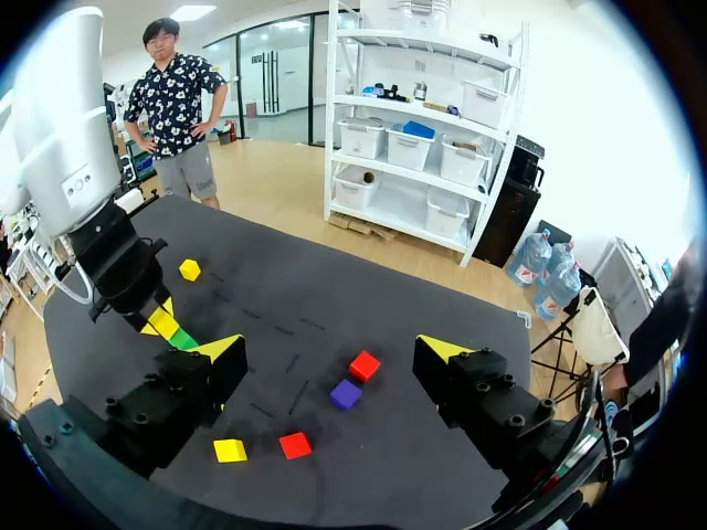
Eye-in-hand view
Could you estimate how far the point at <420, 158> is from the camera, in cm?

approx. 124.0 cm

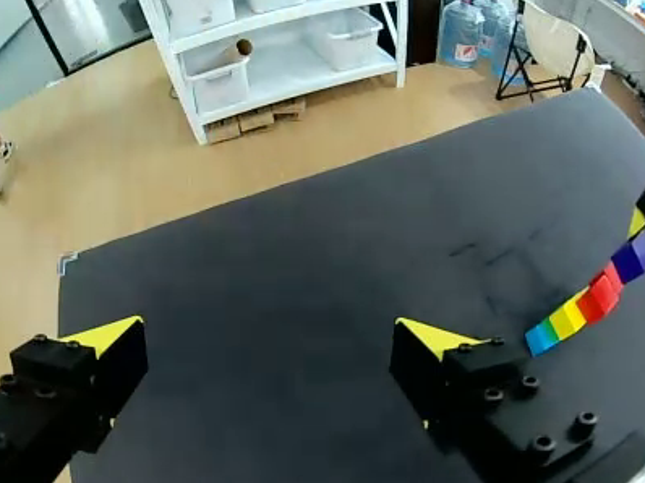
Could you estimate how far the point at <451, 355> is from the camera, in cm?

approx. 8.3 cm

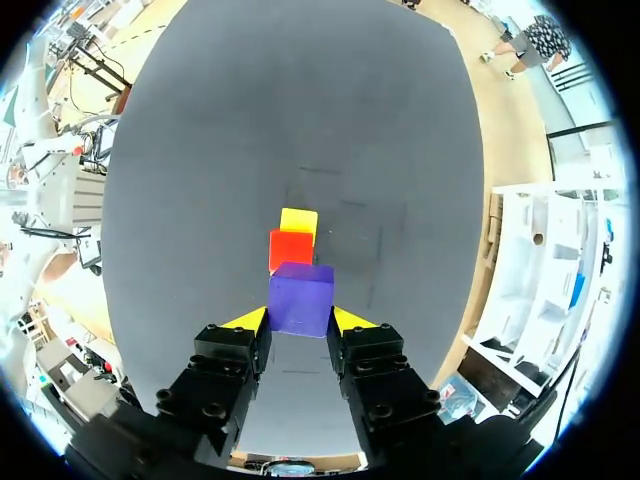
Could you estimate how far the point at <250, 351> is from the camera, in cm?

approx. 6.8 cm

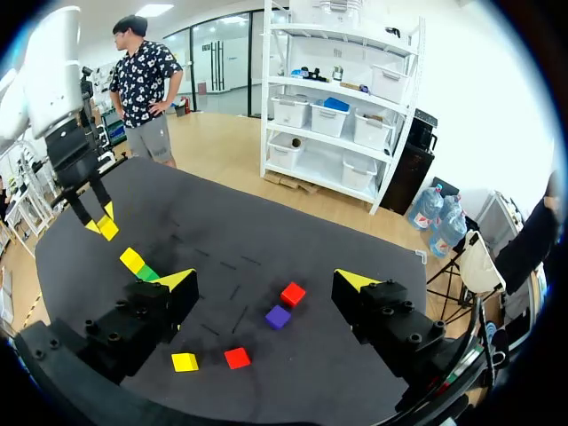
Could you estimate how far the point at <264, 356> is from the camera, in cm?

approx. 22.9 cm

